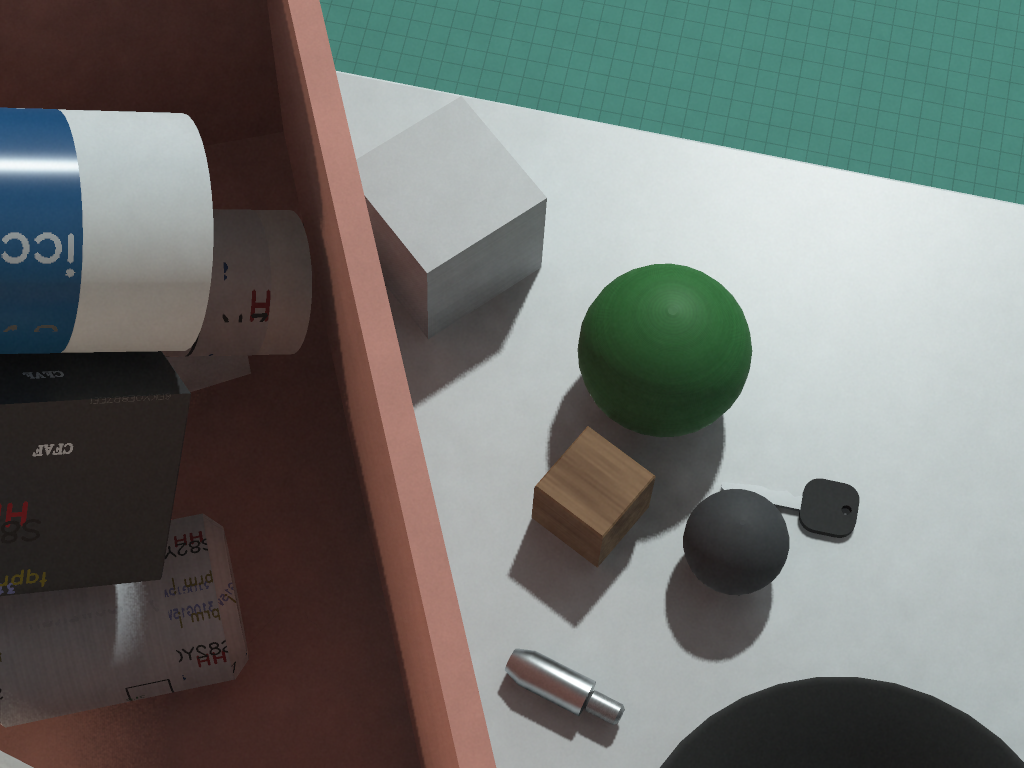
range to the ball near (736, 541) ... 80.4 centimeters
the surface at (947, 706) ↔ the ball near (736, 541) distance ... 9.7 centimeters
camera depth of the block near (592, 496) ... 81.7 centimeters
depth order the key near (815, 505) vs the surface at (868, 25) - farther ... The surface at (868, 25)
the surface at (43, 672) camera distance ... 76.0 centimeters
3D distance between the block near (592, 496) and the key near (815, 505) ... 9.4 centimeters
